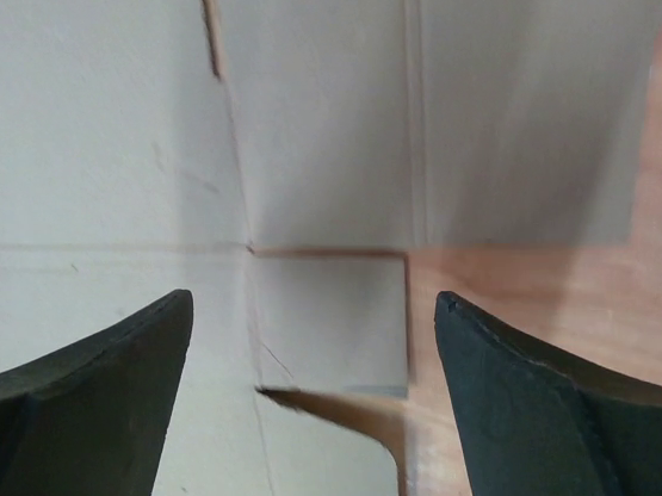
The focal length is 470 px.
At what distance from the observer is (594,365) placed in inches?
3.58

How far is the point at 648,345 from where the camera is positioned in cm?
15.0

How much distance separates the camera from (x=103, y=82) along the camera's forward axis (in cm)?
16.8

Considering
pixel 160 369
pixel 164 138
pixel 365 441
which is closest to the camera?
pixel 160 369

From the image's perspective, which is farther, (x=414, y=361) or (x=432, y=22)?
(x=414, y=361)

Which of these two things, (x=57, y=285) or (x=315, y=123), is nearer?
(x=315, y=123)

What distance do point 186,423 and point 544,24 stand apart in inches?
8.33

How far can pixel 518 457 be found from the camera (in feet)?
0.30

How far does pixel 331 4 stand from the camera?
0.14m

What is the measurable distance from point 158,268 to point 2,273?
0.09 m

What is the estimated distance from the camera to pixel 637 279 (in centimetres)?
14.4

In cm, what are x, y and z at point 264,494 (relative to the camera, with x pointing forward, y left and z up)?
(21.9, 3.2, -11.7)

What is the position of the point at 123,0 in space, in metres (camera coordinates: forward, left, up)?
(0.155, 0.072, 0.086)

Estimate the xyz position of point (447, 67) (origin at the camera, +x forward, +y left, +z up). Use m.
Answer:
(0.137, -0.035, 0.054)

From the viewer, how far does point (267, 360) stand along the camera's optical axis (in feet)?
0.63

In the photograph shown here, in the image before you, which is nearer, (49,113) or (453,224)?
(453,224)

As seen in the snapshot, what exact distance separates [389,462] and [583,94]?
0.15m

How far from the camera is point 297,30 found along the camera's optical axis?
0.473ft

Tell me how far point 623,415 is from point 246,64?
0.458 ft

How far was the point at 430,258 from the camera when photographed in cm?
15.9

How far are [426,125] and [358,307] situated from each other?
0.07m

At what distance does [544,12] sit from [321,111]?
0.07m

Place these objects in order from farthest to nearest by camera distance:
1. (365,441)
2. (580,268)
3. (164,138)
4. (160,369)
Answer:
(365,441), (164,138), (580,268), (160,369)
